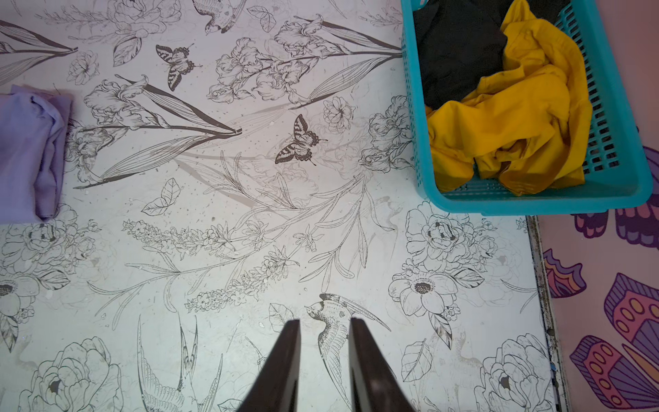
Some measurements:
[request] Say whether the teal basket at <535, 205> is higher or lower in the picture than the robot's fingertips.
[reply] Higher.
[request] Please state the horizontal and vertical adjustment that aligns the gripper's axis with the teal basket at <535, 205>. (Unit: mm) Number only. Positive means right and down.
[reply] +234, +30
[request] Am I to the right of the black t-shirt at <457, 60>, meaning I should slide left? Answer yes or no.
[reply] No.
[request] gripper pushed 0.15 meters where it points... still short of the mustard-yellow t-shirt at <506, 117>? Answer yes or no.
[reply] Yes.
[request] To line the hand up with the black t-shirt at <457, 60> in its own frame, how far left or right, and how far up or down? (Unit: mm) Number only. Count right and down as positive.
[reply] +178, -107
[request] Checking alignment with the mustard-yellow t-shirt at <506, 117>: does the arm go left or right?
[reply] right
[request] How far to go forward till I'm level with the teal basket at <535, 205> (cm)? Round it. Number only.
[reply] 17
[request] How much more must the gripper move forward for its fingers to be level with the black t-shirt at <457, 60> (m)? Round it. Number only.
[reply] 0.30
